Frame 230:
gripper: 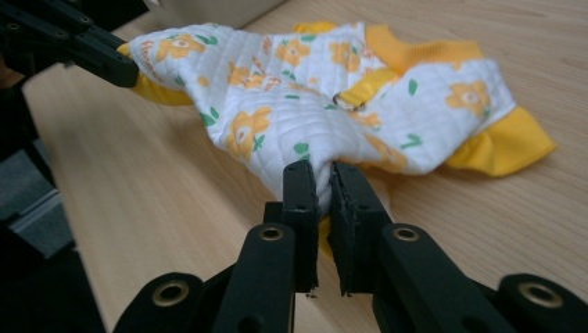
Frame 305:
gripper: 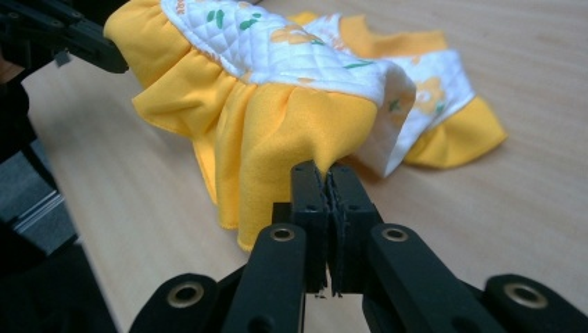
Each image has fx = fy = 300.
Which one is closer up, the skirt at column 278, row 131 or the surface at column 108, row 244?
The skirt at column 278, row 131.
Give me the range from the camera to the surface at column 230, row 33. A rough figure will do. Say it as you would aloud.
Eighteen centimetres.
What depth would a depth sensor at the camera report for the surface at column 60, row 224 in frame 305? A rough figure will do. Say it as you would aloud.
One hundred fifteen centimetres.
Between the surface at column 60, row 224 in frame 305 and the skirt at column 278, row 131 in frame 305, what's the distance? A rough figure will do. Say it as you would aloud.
One hundred thirty-nine centimetres.
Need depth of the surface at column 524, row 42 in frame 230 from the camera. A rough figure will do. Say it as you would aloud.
Twenty-five centimetres.
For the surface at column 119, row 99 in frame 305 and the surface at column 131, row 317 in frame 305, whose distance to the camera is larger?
The surface at column 119, row 99 in frame 305.
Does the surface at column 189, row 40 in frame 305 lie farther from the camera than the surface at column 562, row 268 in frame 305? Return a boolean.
True
